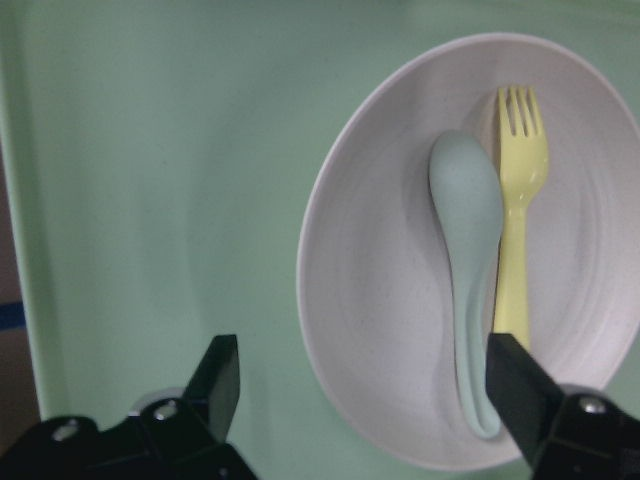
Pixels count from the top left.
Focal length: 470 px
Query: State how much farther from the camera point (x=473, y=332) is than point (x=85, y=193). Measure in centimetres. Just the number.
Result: 6.5
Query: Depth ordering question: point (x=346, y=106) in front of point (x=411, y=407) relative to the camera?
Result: yes
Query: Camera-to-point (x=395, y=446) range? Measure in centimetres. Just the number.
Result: 20.4
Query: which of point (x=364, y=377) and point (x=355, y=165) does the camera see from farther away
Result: point (x=364, y=377)
